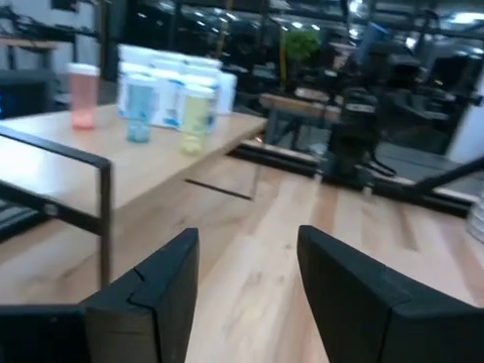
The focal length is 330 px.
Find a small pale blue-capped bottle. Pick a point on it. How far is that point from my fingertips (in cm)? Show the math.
Where the fingertips would meet: pixel (248, 242), depth ≈ 11.0 cm
Small pale blue-capped bottle: pixel (141, 84), depth ≈ 30.1 cm
Ahead = object depth - fingertip depth = 30.1 - 11.0 = 19.1 cm
Right of the fingertips ≈ -8.1 cm
Down from the fingertips ≈ -11.3 cm
Total distance = sqrt(ahead^2 + right^2 + down^2) = sqrt(19.1^2 + (-8.1)^2 + (-11.3)^2) = 23.6 cm
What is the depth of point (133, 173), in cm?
24.9
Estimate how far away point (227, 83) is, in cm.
48.8
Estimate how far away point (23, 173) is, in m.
0.220
